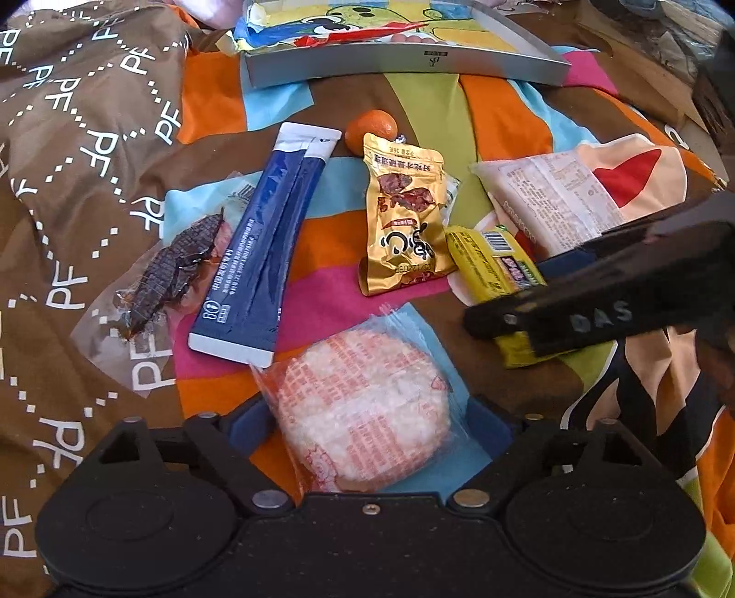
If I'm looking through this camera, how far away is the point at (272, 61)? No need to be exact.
About 22 centimeters
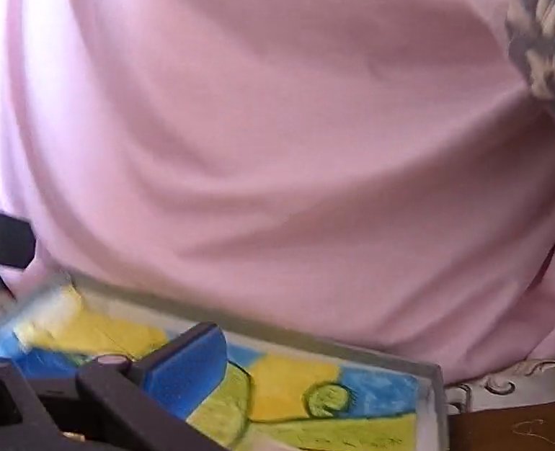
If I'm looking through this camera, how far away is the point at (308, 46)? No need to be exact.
About 46 centimeters
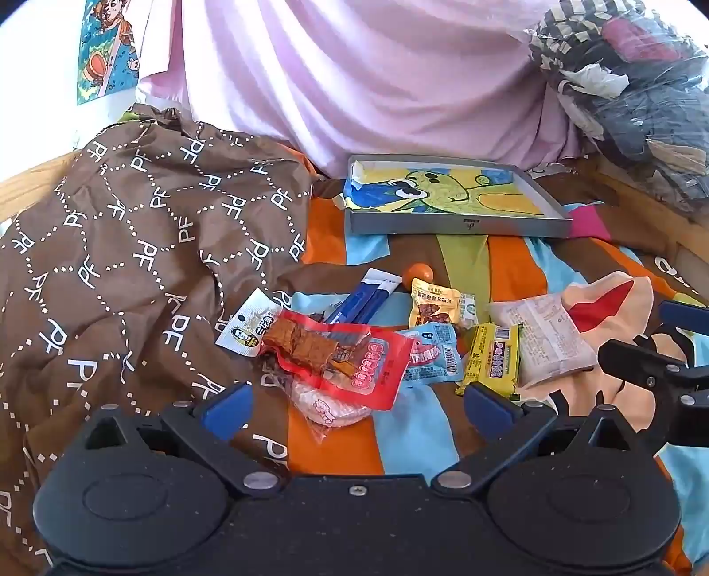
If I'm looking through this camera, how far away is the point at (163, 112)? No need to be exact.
About 41 centimeters
